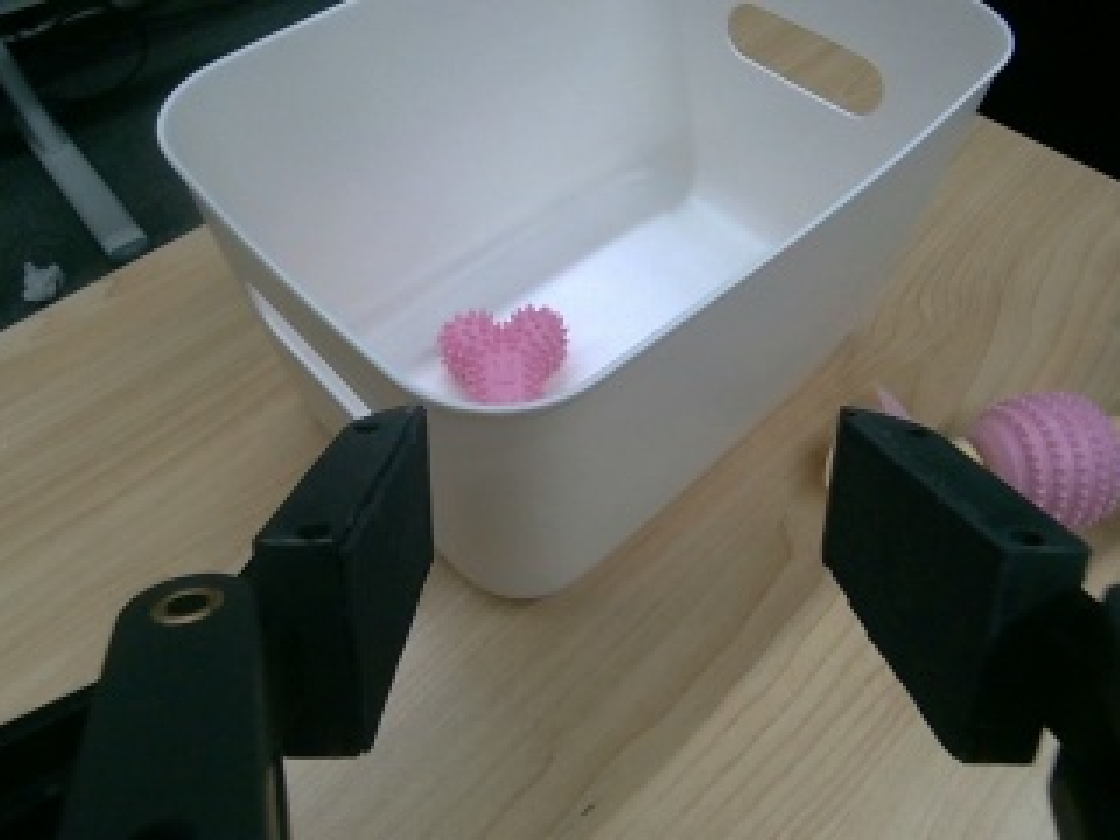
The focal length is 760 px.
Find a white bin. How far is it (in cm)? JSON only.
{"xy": [449, 155], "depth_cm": 34.2}
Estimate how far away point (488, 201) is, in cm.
37.6
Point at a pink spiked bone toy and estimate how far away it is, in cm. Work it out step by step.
Location: (502, 358)
Opposite edges: (444, 363), (566, 349)
Apparent span = √((566 - 444)² + (363 - 349)²) = 123 px
Actual span ≈ 5.4 cm
Distance from the camera = focal length × actual span / apparent span = 760 × 5.4 / 123 = 33.4 cm
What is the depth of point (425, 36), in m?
0.298
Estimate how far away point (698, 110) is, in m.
0.393
